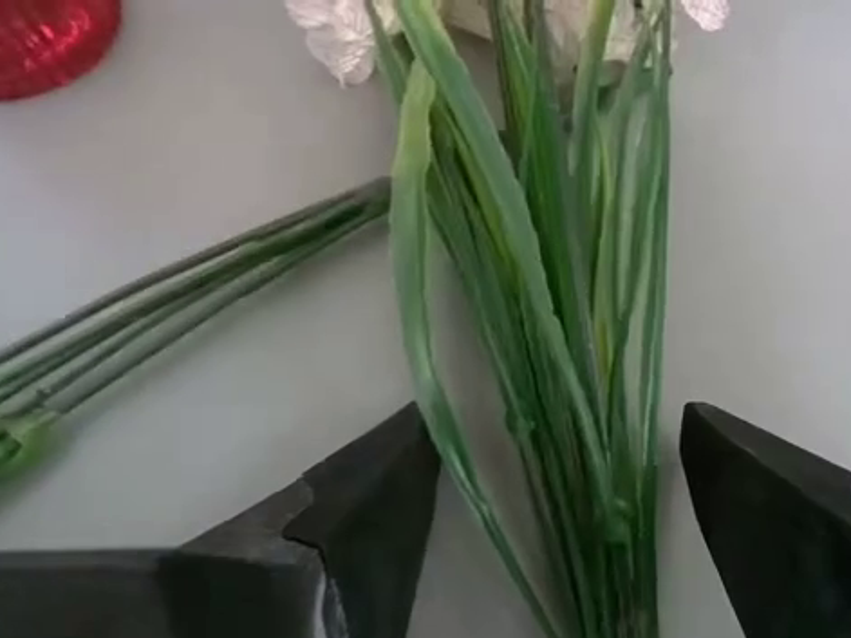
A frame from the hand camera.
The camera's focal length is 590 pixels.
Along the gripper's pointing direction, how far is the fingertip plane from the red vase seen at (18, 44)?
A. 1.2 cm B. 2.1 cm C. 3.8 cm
C.
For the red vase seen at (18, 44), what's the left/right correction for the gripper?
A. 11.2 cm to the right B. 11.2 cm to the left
B.
